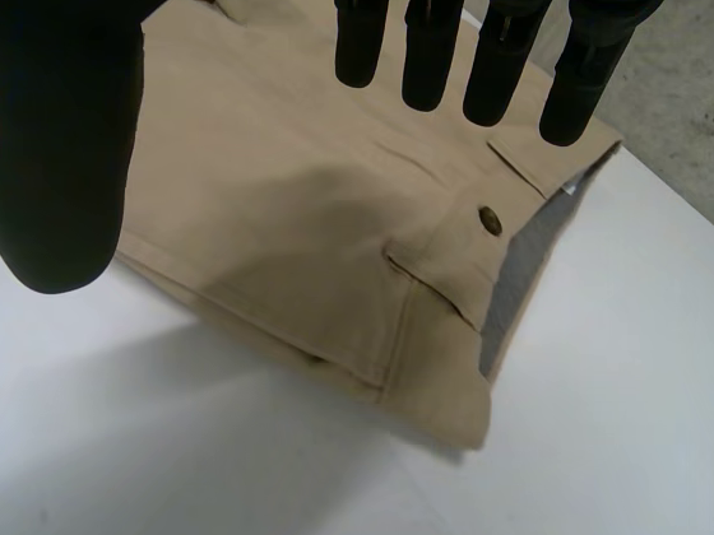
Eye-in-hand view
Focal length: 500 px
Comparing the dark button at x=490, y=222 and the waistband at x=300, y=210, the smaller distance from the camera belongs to the waistband.
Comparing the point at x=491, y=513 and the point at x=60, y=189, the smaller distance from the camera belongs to the point at x=60, y=189.
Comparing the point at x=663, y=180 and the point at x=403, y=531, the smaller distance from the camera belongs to the point at x=403, y=531.
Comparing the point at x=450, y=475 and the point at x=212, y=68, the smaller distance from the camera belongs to the point at x=450, y=475.
